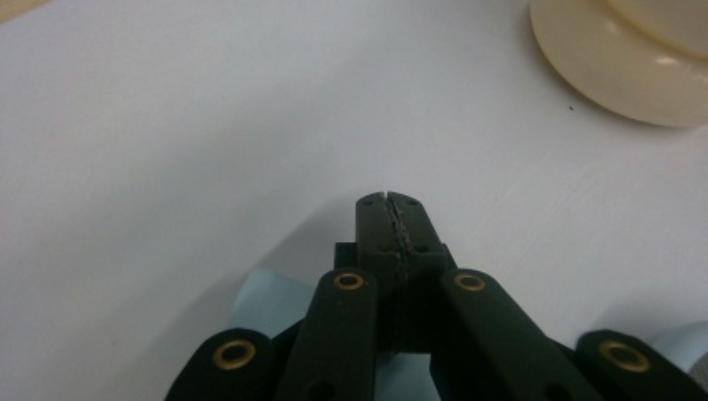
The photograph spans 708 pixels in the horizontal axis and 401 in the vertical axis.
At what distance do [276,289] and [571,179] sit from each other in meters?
0.116

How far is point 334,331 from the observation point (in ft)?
0.192

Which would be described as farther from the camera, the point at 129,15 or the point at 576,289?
the point at 129,15

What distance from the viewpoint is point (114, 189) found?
0.118 meters

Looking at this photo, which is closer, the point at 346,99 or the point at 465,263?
the point at 465,263

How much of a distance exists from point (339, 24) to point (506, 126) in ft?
0.273

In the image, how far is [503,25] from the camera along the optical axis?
16.8 centimetres

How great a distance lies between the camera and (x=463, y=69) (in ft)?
0.508

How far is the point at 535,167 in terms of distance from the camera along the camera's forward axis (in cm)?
13.8

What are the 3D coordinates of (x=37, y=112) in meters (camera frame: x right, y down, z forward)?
(-0.111, -0.031, 0.126)

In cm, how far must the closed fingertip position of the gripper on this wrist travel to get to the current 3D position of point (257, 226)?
4.1

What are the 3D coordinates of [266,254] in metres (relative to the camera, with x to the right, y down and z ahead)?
(-0.028, 0.017, 0.115)

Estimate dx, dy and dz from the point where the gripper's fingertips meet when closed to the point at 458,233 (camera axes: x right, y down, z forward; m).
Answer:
(0.026, 0.004, 0.011)

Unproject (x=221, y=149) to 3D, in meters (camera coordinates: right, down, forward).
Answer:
(-0.047, -0.018, 0.128)

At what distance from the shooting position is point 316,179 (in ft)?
0.418

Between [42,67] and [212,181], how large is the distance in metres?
0.081

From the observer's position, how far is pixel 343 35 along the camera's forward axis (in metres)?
0.155

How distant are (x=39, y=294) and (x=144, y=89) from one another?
0.251 ft

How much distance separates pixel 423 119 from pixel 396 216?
0.214 feet

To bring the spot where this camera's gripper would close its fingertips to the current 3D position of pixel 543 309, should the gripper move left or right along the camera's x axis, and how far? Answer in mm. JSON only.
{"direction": "right", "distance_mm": 52}

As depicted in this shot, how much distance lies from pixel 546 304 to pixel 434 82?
0.307 feet

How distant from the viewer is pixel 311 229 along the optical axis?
0.394 ft

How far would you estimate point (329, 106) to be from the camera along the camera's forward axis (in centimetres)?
14.0

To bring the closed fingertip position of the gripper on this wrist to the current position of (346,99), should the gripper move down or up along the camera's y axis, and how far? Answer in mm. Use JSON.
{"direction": "up", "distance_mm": 47}

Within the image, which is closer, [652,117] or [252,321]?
[252,321]
